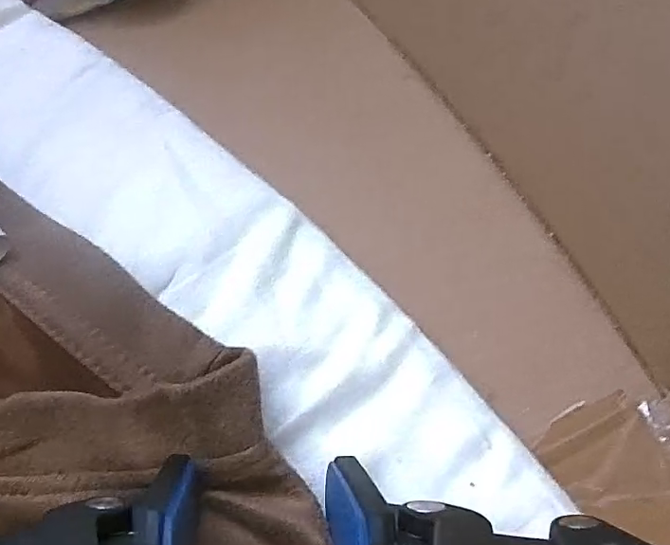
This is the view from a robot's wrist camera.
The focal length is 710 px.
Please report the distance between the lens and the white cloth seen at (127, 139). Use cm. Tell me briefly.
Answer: 21.1 centimeters, roughly.
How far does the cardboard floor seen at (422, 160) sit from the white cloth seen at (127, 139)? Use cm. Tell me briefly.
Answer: Roughly 10.6 centimeters in a straight line.
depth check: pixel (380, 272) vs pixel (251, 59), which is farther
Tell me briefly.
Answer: Pixel (251, 59), by depth.
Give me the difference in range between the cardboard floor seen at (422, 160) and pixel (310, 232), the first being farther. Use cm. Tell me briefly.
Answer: Just about 5.4 centimeters.
